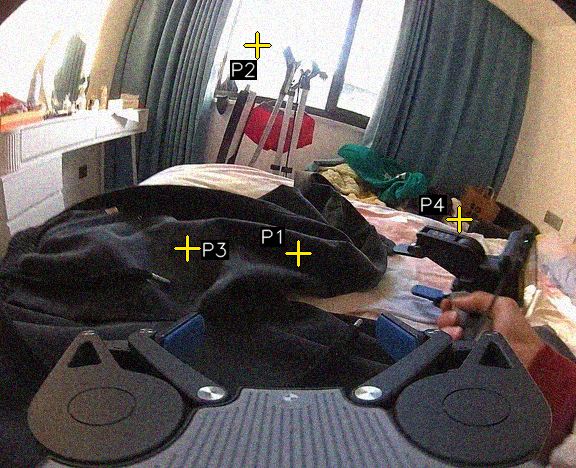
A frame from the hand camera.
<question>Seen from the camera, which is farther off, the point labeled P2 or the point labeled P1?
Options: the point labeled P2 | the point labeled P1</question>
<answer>the point labeled P2</answer>
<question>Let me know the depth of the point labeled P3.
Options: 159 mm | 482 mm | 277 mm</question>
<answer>277 mm</answer>
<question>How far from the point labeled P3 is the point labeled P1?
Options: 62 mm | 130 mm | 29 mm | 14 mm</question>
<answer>130 mm</answer>
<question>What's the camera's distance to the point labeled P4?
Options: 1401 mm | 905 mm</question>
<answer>1401 mm</answer>
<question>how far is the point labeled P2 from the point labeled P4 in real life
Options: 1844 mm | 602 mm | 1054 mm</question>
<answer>1844 mm</answer>
